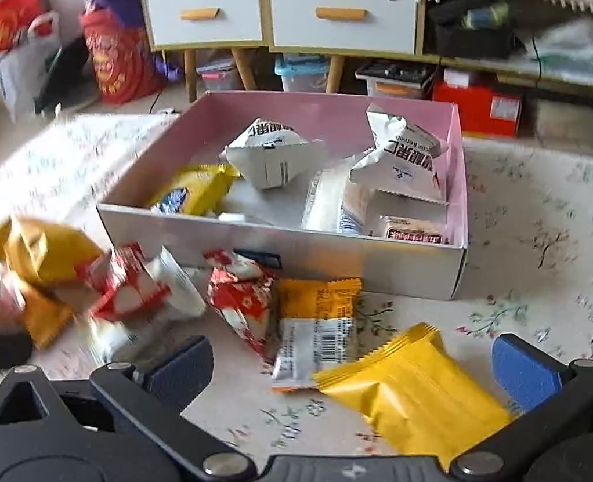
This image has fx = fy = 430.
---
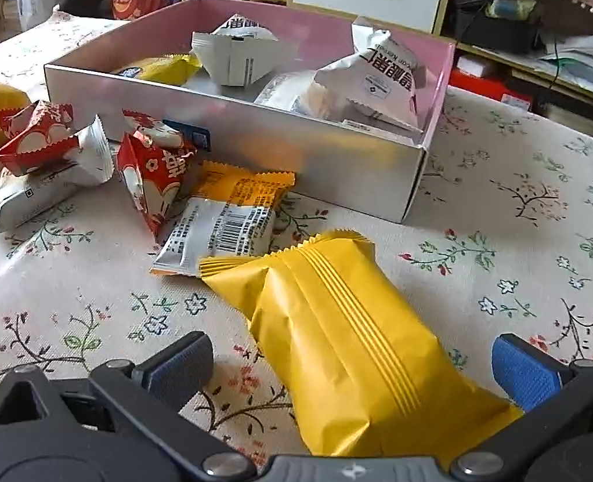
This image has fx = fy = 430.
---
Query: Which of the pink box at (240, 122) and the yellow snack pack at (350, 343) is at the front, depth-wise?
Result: yellow snack pack
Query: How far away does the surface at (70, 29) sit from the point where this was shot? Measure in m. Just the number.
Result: 0.447
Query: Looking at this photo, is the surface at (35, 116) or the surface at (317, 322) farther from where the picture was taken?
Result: surface at (35, 116)
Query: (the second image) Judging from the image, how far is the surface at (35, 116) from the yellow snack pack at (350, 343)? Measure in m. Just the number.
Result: 0.204
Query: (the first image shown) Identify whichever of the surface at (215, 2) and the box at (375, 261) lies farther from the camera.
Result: surface at (215, 2)
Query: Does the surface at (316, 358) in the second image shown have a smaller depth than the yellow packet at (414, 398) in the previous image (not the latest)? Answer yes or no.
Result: yes
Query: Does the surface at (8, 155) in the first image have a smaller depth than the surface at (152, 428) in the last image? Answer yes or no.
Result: no
